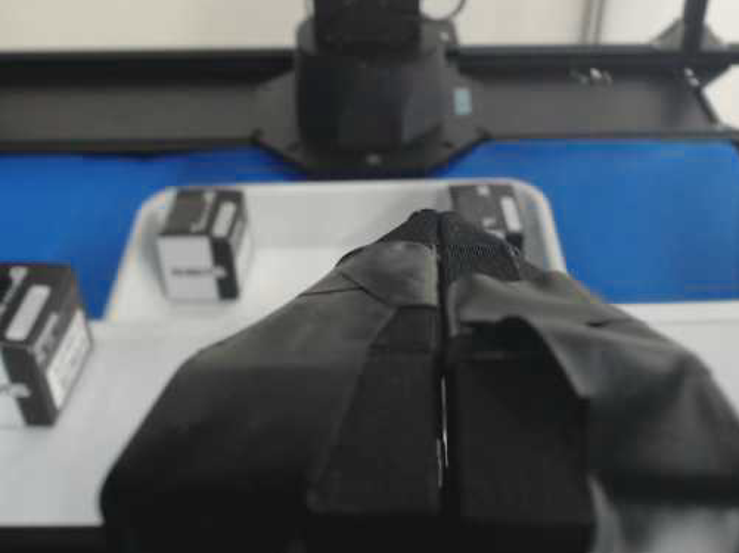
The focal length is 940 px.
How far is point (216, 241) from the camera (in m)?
0.619
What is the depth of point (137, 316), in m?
0.606
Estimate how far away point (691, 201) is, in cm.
74.8
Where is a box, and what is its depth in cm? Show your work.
Position in the image: (44, 331)
Edges: (45, 264), (45, 425)
Apparent size = 425 − 264 = 161 px
Actual size ≈ 7.8 cm
Depth = focal length × actual size / apparent size = 940 × 7.8 / 161 = 45.5 cm
